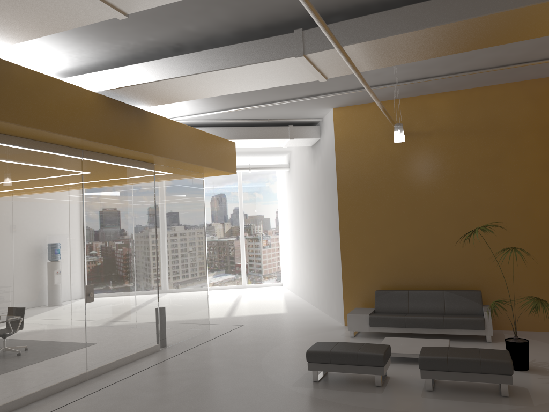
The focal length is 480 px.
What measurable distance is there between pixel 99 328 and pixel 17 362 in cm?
140

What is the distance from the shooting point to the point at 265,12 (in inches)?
217

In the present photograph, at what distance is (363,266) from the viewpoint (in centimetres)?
959

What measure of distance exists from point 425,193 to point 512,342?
142 inches

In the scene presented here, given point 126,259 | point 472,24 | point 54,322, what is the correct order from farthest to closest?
1. point 126,259
2. point 54,322
3. point 472,24

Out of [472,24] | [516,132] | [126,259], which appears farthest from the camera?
[516,132]

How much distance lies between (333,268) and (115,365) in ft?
16.3

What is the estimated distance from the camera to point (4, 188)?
569 centimetres

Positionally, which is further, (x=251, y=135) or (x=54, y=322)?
(x=251, y=135)

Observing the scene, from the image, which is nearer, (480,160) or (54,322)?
(54,322)

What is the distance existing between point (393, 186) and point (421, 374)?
14.9ft

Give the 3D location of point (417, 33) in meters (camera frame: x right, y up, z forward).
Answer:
(1.57, 1.88, 5.19)

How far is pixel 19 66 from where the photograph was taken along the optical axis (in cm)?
540

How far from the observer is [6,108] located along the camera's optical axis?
522 centimetres

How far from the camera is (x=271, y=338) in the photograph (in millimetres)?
8867

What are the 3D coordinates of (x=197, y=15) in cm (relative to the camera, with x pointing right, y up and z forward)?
(-90, 221, 552)

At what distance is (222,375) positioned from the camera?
6645 millimetres

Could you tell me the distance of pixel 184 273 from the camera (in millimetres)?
9151

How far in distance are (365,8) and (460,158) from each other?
447 cm

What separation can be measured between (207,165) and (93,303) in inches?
137

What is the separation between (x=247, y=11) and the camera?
5474 mm

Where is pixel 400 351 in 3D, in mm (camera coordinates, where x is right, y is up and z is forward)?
(1838, -2111, 6920)
